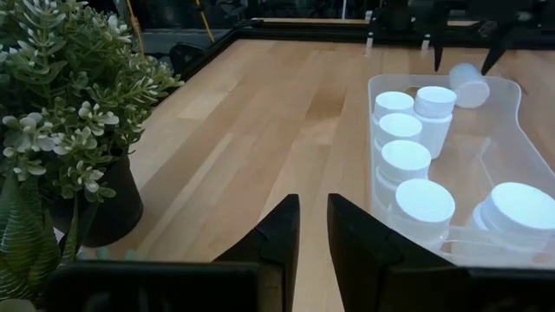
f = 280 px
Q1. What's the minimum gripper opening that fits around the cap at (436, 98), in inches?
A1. roughly 1.4 in

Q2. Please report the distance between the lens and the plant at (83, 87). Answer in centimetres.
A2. roughly 16.3 cm

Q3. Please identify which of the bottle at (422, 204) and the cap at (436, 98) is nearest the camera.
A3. the bottle

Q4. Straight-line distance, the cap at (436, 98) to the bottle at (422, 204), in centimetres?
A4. roughly 14.2 cm

